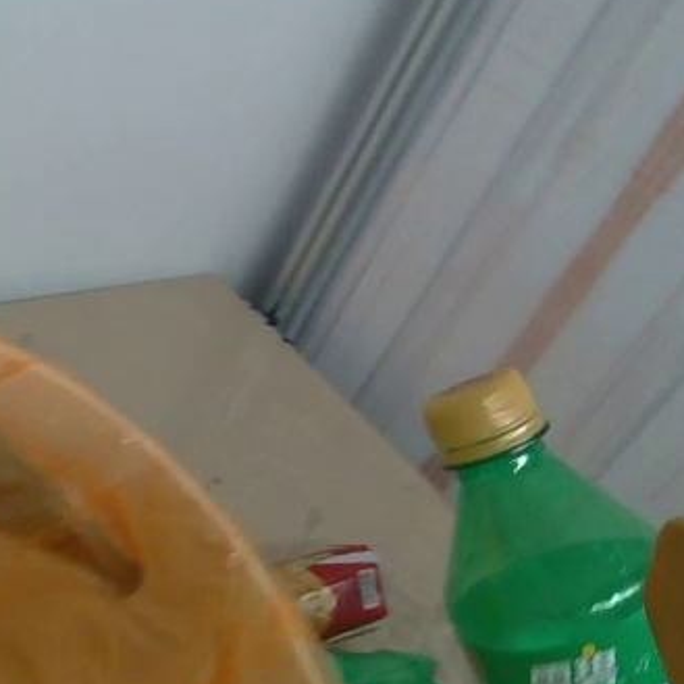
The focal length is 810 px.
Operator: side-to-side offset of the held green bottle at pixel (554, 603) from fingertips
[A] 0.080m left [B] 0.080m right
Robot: B
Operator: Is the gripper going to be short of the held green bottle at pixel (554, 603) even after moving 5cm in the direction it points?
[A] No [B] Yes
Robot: B
